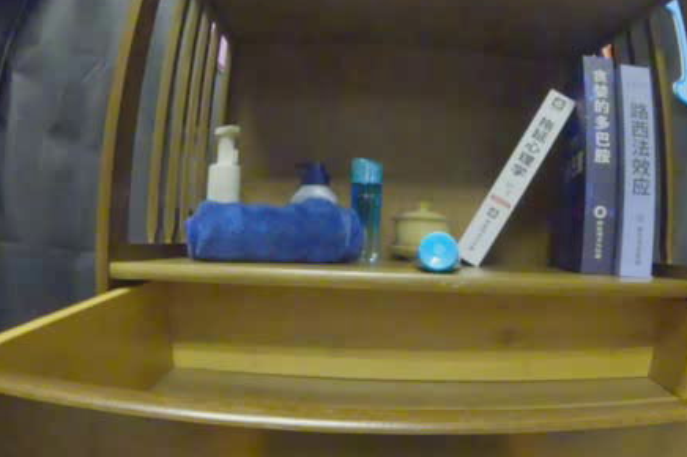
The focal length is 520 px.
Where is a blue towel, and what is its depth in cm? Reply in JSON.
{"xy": [240, 234], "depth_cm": 46.1}
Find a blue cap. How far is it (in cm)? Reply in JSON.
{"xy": [437, 252], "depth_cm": 41.1}
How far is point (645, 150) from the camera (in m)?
0.46
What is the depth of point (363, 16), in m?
0.59
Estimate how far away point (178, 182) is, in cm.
53.4
